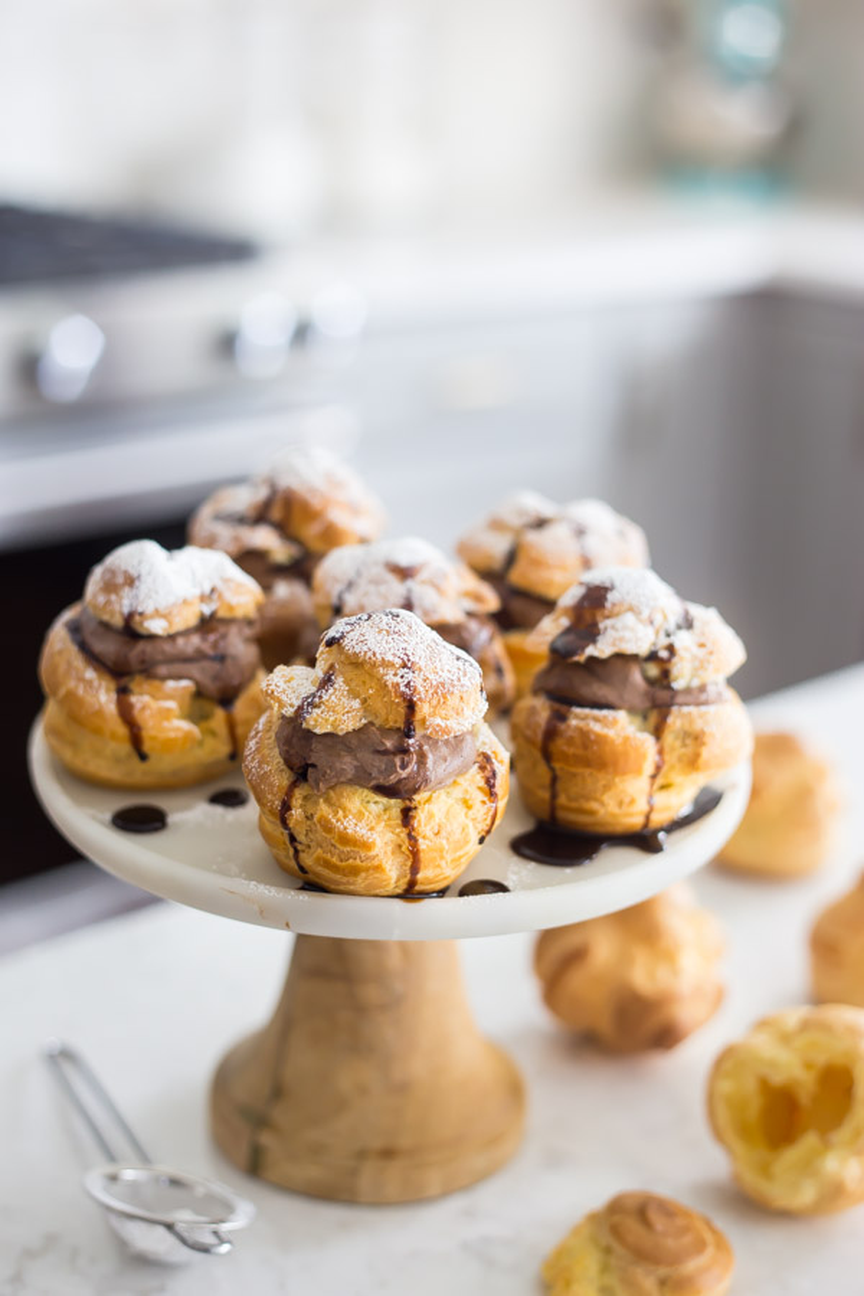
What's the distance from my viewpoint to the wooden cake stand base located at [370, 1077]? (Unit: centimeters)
Looks like 68 cm.
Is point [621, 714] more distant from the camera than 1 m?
no
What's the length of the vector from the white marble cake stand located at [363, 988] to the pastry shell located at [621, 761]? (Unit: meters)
Approximately 0.11 m.
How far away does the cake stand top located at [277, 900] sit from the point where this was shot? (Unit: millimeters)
That's 602 mm.
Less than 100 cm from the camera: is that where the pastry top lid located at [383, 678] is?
yes
